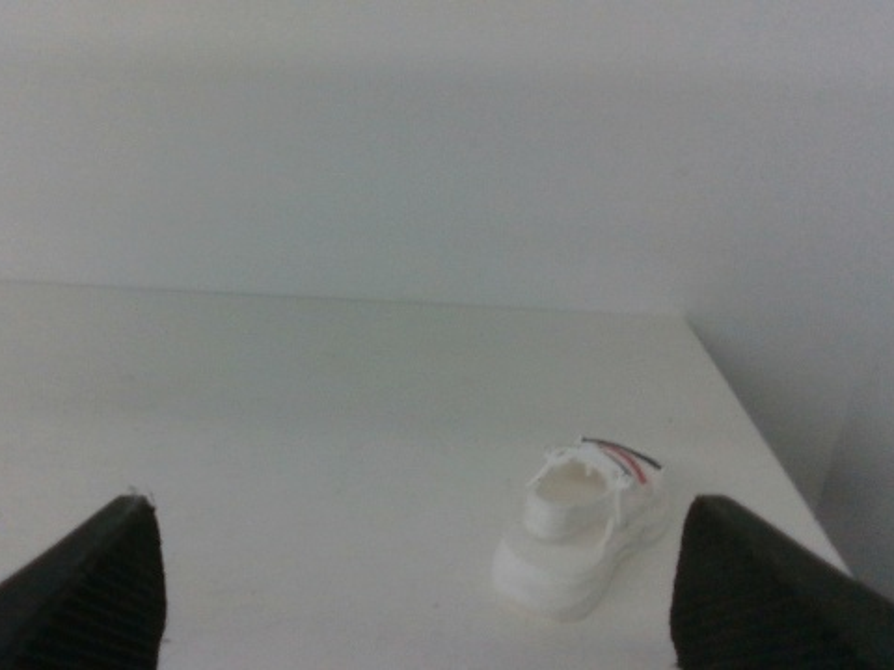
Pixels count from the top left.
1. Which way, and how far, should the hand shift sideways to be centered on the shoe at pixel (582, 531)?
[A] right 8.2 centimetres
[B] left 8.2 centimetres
A
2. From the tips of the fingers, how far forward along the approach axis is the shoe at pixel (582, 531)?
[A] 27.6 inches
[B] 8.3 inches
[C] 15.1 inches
B
